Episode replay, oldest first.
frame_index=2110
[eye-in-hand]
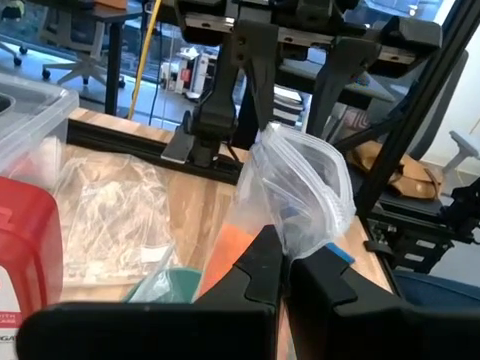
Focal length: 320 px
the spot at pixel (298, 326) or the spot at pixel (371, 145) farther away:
The spot at pixel (371, 145).
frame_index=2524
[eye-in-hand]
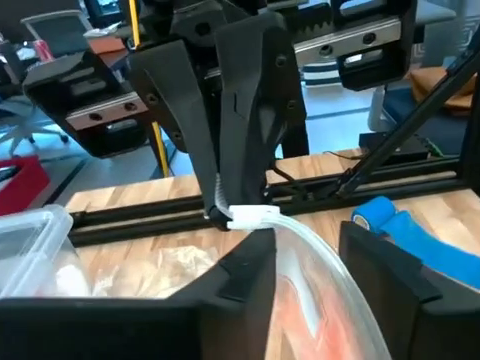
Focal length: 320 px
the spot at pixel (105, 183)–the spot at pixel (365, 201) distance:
212.9 centimetres.
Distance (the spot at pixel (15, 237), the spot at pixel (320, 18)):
39.3 centimetres.
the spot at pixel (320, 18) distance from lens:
14.3 centimetres.
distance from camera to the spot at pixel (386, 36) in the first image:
22.1 centimetres.
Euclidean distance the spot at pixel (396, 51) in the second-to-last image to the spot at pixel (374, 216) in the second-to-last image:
55.5 centimetres.
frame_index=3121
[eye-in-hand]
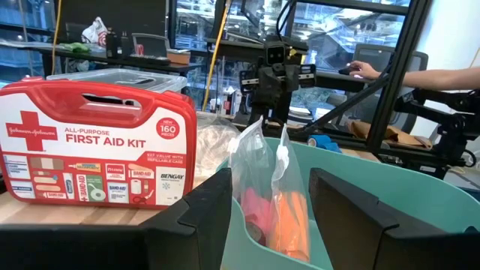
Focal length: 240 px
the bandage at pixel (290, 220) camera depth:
25.0 centimetres.
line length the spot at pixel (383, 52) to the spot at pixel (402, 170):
152.7 centimetres.
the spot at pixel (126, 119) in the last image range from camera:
31.1 centimetres.
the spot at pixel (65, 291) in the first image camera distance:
38.3 centimetres.
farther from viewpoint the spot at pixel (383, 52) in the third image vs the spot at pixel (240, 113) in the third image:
The spot at pixel (383, 52) in the third image.
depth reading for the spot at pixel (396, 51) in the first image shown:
22.9 centimetres.
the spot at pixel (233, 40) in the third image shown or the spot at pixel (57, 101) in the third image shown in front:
The spot at pixel (57, 101) in the third image shown.
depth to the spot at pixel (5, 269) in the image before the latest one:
33.5 centimetres.
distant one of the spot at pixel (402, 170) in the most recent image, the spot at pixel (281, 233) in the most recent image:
The spot at pixel (402, 170) in the most recent image.
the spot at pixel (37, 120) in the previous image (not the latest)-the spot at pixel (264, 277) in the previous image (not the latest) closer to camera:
The spot at pixel (264, 277) in the previous image (not the latest).
